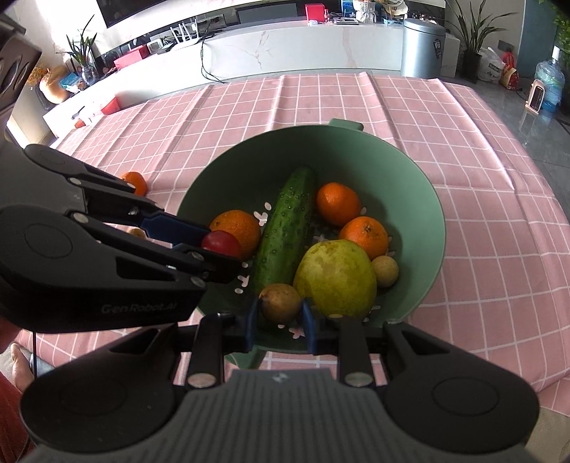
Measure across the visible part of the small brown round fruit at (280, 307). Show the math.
Physical span: about 2.3 cm
Endpoints: (280, 283), (280, 324)
Apparent span = 324 - 283 = 41 px
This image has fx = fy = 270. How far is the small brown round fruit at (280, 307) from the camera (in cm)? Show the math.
Depth = focal length * physical span / apparent span = 270 * 2.3 / 41 = 15.1 cm
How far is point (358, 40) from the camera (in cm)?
122.5
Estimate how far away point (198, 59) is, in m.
1.374
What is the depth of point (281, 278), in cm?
19.5
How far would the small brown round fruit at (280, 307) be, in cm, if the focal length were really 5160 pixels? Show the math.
Depth = focal length * physical span / apparent span = 5160 * 2.3 / 41 = 289.5 cm
